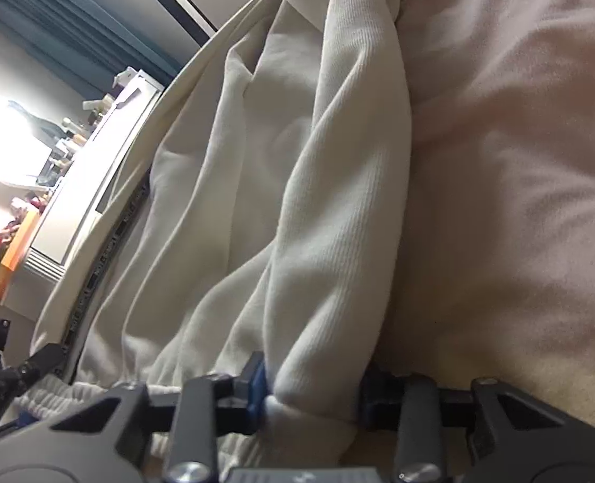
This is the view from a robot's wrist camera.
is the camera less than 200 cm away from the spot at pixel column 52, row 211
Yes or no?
Yes.
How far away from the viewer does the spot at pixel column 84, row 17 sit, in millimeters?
In camera coordinates, the spot at pixel column 84, row 17 has a depth of 1521 mm.
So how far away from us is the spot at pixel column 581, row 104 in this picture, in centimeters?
The distance between the lens and the spot at pixel column 581, row 104 is 13.3 cm.
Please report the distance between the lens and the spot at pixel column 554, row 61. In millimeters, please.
The spot at pixel column 554, row 61 has a depth from the camera of 145 mm.
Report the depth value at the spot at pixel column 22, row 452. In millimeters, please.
Looking through the camera, the spot at pixel column 22, row 452 is about 51 mm away.
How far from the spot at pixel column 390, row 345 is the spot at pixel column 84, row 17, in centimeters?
From the spot at pixel column 84, row 17 to the spot at pixel column 390, row 345 it is 210.8 cm.
